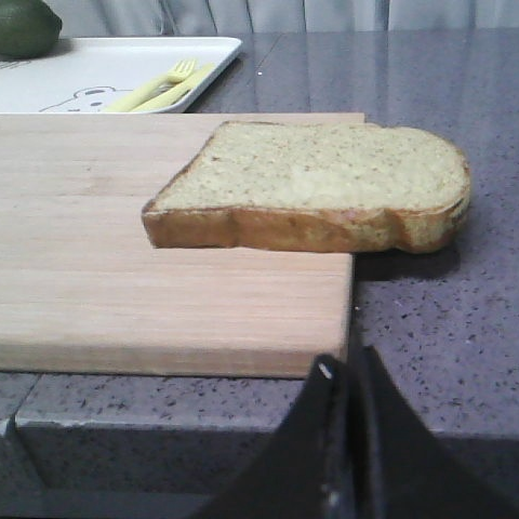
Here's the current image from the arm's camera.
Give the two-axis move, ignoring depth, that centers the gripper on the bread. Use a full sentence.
Depth aside, aligning with the bread needs a move of 1.3 cm to the left and 1.1 cm up.
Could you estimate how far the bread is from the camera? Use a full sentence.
In this image, the depth of the bread is roughly 24.5 cm.
